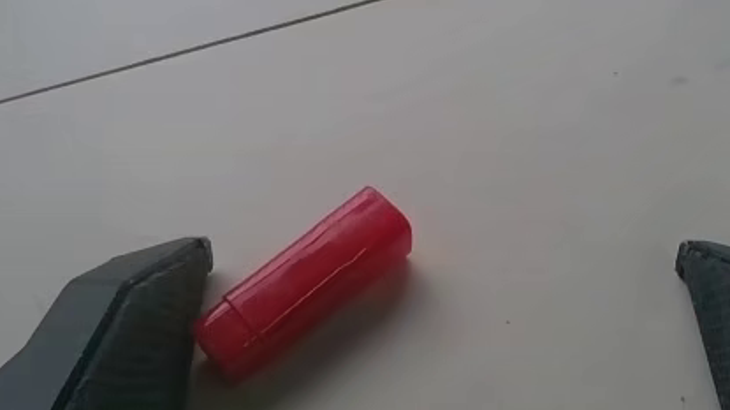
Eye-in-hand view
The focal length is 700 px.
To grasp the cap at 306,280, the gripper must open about 1.1 cm.
